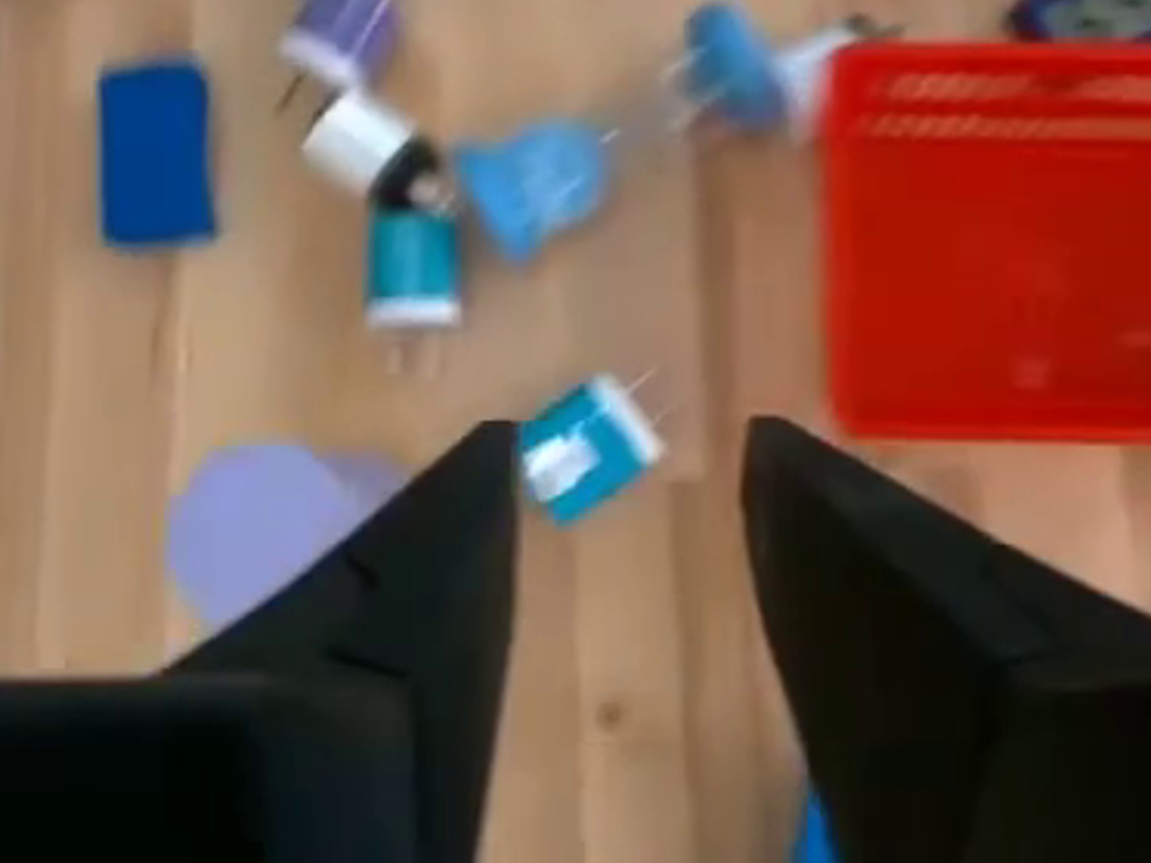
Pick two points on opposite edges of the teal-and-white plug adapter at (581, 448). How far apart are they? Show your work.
Actual span ~ 3.4 cm
Endpoints: (551, 401), (613, 497)
Apparent span = sqrt((613 - 551)**2 + (497 - 401)**2) = 114 px
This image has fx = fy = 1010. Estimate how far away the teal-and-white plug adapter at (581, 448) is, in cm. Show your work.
Distance from the camera = focal length * actual span / apparent span = 1010 * 3.4 / 114 = 30.1 cm
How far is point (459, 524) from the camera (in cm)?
7.8
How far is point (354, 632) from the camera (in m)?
0.062
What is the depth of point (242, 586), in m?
0.235
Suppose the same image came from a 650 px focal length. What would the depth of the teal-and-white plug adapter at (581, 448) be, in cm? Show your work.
Distance from the camera = focal length * actual span / apparent span = 650 * 3.4 / 114 = 19.4 cm
